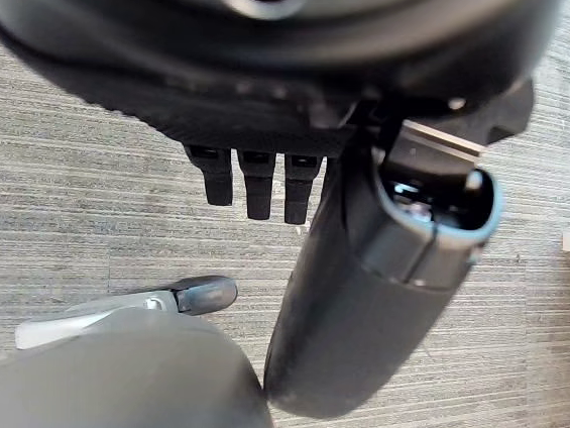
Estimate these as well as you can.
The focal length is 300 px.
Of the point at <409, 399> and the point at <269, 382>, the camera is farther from the point at <409, 399>.
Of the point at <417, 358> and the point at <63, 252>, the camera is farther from the point at <417, 358>.
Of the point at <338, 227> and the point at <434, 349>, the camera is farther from the point at <434, 349>.
